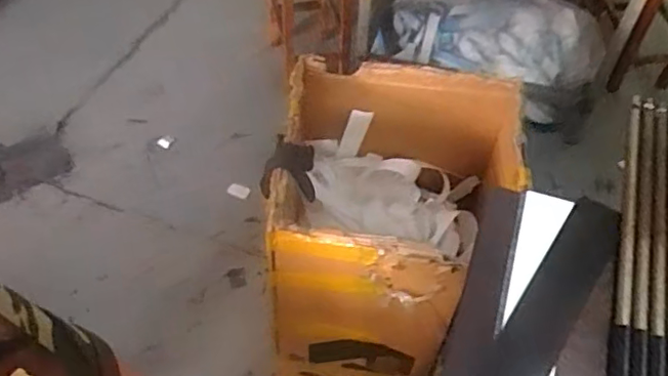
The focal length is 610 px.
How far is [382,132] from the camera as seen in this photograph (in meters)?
1.317

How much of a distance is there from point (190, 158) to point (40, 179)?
463 millimetres

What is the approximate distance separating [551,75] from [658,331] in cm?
134.1

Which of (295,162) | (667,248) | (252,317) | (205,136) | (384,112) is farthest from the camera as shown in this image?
(205,136)

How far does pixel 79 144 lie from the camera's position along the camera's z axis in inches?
81.49

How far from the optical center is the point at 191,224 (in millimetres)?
1764

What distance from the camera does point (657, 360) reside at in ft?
2.106

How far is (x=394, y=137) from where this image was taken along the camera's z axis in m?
1.325

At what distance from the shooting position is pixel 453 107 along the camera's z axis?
124.1cm

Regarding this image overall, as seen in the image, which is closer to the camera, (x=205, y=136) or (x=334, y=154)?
(x=334, y=154)

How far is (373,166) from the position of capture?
1.293 m

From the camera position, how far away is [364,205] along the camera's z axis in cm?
125.0

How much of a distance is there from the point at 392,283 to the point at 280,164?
10.61 inches

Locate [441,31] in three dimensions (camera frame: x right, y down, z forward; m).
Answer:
(0.347, -0.509, 1.996)

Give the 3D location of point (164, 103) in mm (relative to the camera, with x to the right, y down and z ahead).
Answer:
(-585, -289, 2084)

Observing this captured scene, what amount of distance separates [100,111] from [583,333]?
72.14 inches

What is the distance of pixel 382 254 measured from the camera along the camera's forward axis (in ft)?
3.099

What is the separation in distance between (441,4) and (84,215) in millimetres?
1357

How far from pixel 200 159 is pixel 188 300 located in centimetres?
54.2

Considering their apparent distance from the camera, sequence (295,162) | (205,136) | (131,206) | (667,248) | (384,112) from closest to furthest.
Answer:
1. (667,248)
2. (295,162)
3. (384,112)
4. (131,206)
5. (205,136)

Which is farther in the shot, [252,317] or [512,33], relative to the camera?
[512,33]

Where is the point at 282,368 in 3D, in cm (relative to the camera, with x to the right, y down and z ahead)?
(-12.0, 41.6, 138.6)

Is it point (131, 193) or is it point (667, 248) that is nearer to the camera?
point (667, 248)
